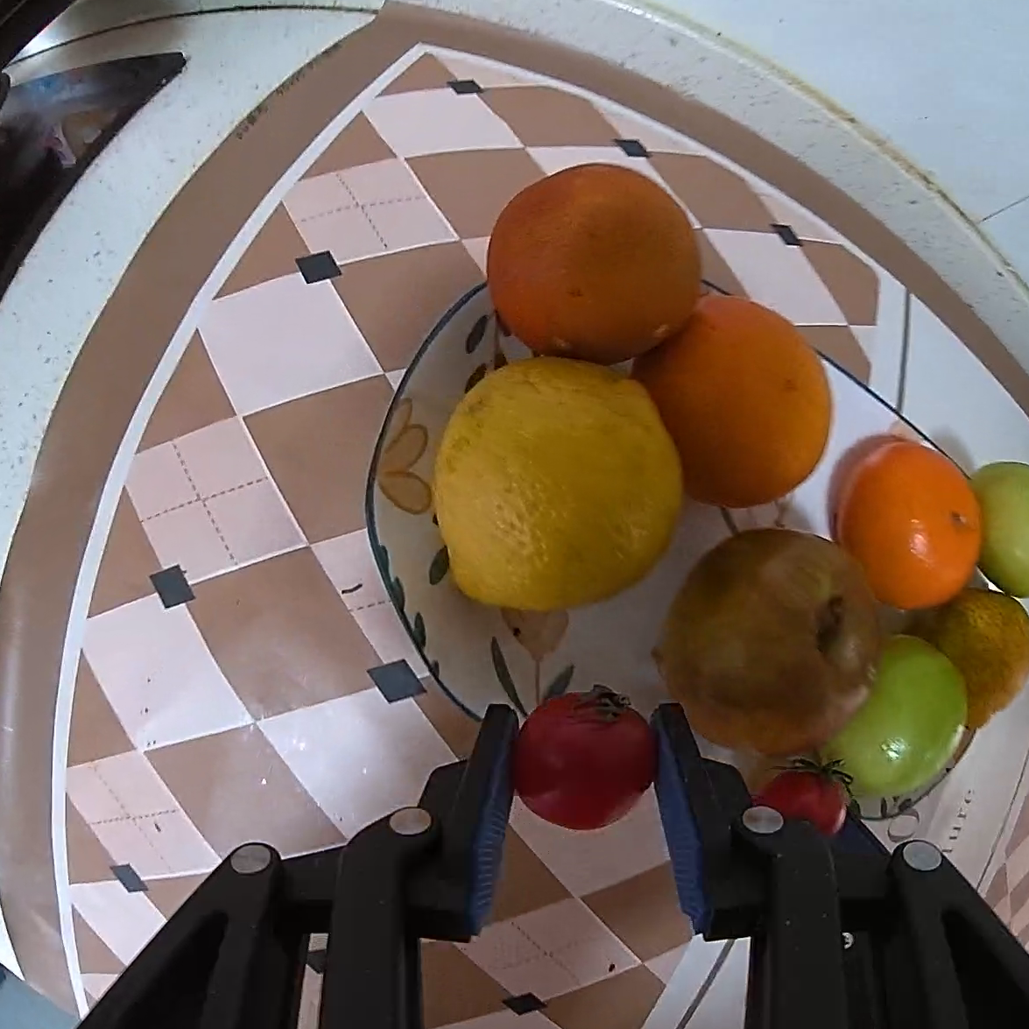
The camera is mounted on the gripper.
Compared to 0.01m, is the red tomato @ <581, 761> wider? Yes.
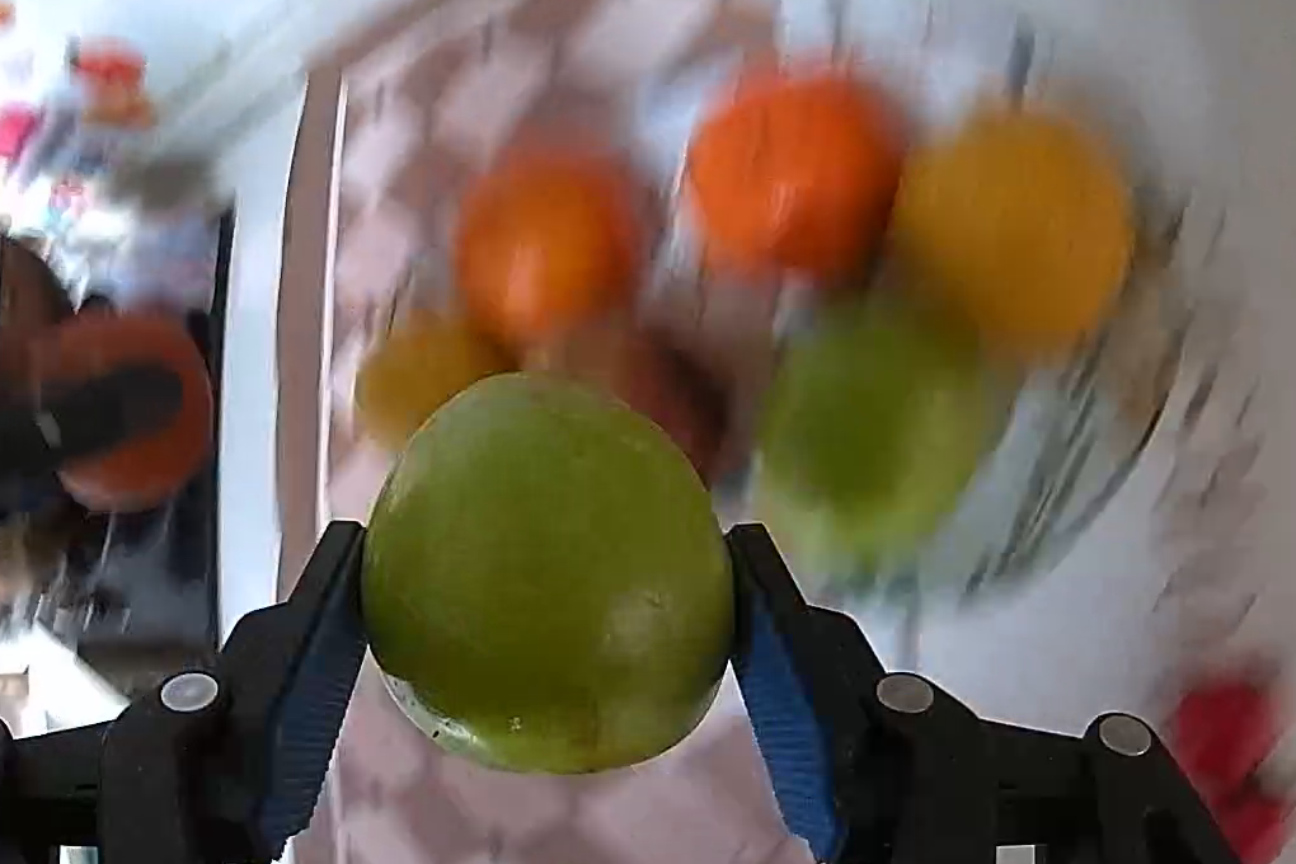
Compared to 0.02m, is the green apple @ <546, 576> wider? Yes.
